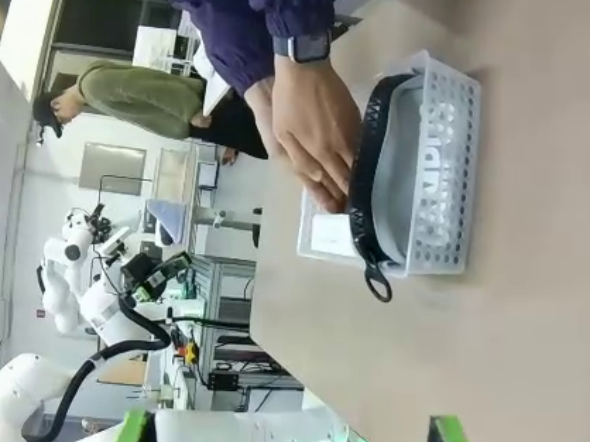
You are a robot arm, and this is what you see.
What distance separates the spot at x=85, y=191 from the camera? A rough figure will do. 587 cm
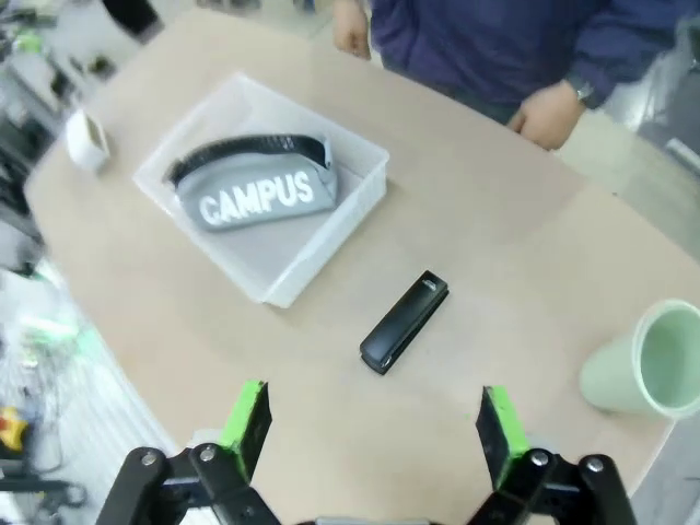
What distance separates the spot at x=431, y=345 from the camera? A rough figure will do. 41 cm
